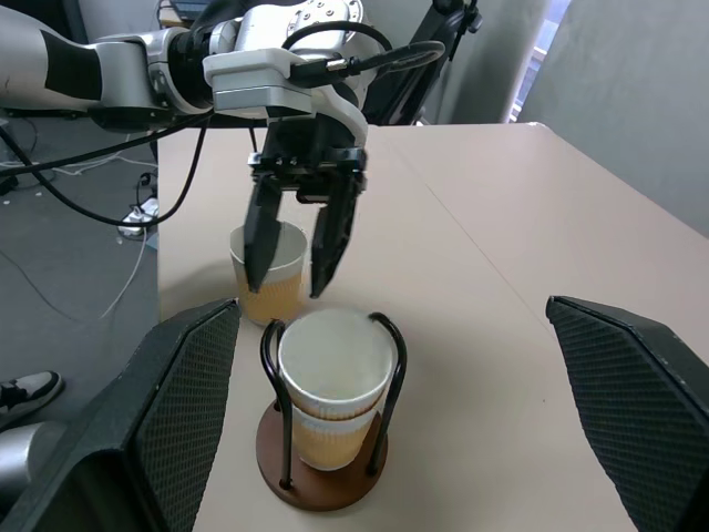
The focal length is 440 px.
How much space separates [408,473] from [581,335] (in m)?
0.280

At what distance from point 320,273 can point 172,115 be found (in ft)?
0.630

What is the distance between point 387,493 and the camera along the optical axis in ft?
1.044

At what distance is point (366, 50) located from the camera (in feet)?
0.894

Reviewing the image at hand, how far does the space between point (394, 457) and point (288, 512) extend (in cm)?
8.9

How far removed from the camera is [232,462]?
32.3 cm

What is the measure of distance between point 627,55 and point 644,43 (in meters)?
0.040

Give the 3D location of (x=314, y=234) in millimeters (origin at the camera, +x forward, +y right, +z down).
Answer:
(282, -22, -20)

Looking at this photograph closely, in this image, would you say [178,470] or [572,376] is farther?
[572,376]

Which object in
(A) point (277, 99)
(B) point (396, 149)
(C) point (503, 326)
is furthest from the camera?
(B) point (396, 149)

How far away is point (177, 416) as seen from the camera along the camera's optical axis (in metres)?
0.069

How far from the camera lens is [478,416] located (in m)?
0.374

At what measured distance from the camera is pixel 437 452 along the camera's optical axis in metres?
0.346

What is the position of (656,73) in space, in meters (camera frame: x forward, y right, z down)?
(0.915, 0.648, -0.403)

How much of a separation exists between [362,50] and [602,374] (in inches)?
9.70

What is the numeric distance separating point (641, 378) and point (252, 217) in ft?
0.784

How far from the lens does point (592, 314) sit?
0.288 feet

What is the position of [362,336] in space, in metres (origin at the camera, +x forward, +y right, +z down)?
(0.279, 0.009, 0.045)

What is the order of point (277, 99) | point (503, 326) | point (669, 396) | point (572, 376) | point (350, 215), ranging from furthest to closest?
point (503, 326) → point (350, 215) → point (277, 99) → point (572, 376) → point (669, 396)

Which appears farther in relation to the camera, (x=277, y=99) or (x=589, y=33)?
(x=589, y=33)

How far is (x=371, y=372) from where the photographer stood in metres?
0.274

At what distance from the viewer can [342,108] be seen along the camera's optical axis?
0.259 m

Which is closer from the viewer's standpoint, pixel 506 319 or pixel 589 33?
pixel 506 319
